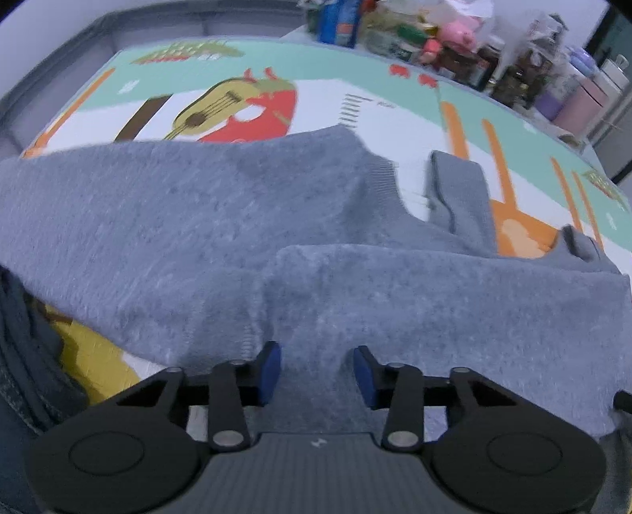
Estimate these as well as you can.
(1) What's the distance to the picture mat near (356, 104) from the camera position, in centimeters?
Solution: The camera is 32.9 cm from the picture mat near (356, 104).
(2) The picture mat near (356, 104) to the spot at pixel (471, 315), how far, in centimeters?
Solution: The distance is about 27.5 cm.
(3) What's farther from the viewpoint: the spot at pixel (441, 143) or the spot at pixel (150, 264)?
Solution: The farther one is the spot at pixel (441, 143).
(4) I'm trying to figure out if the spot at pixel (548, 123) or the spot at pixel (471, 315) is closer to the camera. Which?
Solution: Closer: the spot at pixel (471, 315)
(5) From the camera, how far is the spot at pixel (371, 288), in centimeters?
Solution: Estimated at 17.5 cm.
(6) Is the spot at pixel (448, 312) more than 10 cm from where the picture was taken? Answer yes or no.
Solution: yes
